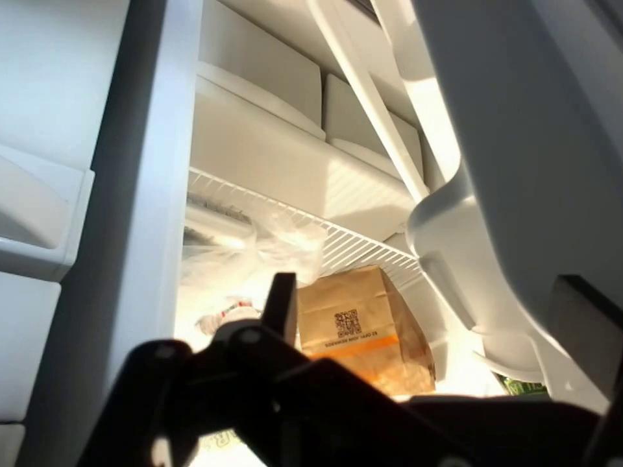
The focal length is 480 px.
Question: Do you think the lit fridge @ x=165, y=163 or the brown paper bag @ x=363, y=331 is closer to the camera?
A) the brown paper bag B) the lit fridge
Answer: B

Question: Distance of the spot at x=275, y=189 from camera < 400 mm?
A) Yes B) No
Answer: B

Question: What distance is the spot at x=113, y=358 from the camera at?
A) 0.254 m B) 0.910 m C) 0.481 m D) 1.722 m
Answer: A

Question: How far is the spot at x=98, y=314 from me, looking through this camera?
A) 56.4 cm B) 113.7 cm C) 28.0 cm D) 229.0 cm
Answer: C

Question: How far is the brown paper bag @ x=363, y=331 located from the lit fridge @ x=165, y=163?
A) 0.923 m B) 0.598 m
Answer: B

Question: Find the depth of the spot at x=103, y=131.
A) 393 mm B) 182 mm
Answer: A

